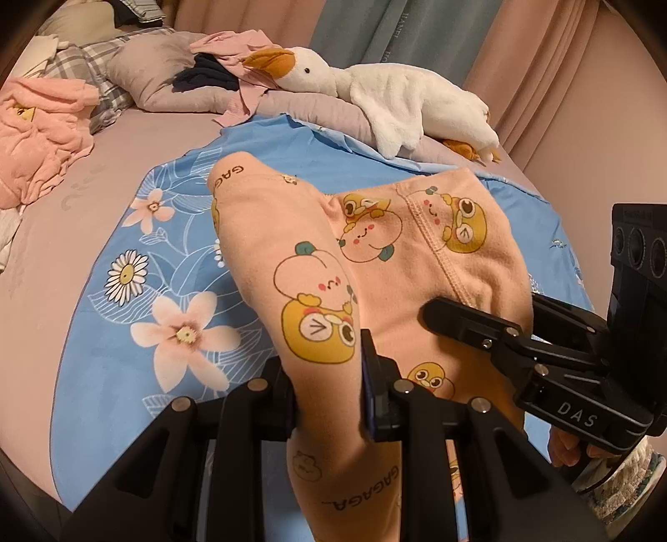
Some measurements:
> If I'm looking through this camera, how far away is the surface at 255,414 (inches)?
It's 2.7 inches away.
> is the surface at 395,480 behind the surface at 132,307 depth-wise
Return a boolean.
False
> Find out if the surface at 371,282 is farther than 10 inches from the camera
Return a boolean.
False
